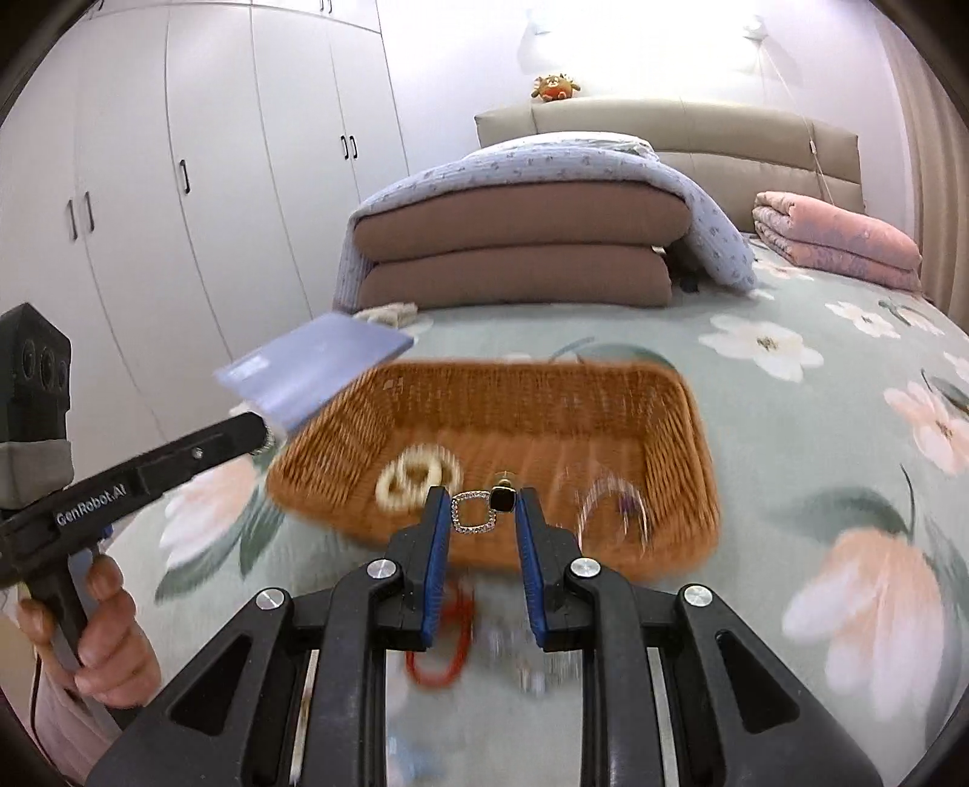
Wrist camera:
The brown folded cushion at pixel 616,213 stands 19.9 cm high.
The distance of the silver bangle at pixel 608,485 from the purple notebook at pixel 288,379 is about 40.7 cm.
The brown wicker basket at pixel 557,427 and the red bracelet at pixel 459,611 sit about 17.2 cm from each other.
